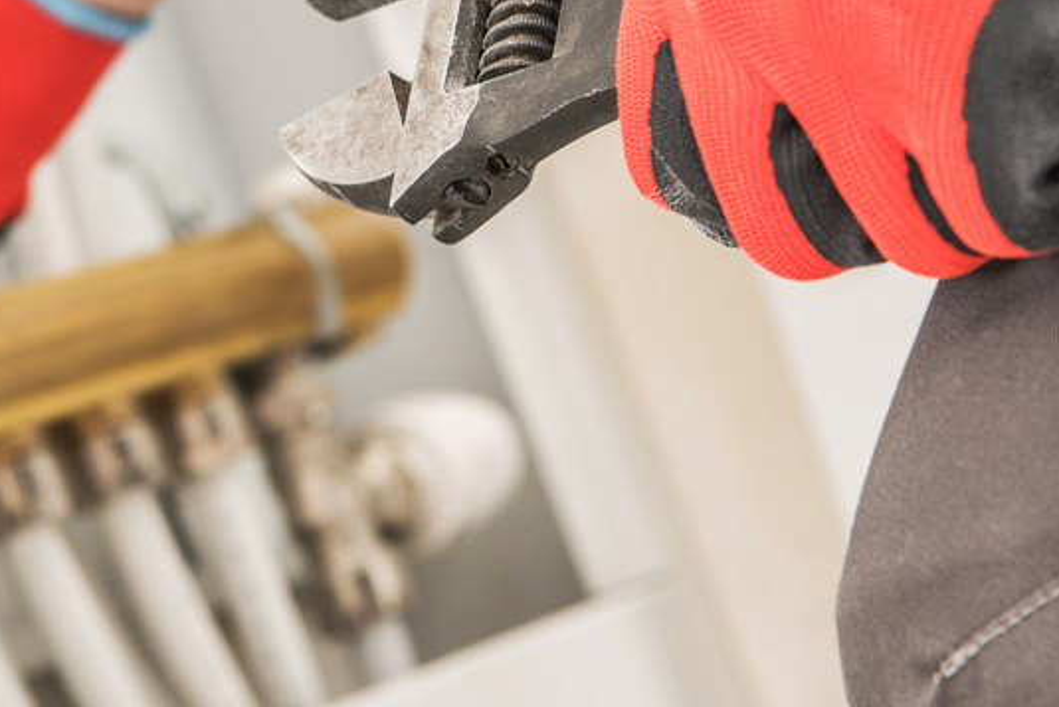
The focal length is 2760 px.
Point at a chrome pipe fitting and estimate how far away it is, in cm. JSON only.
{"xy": [327, 496], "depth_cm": 93.3}
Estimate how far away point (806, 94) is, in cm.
54.5
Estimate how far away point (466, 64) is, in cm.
57.0
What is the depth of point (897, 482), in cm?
55.3
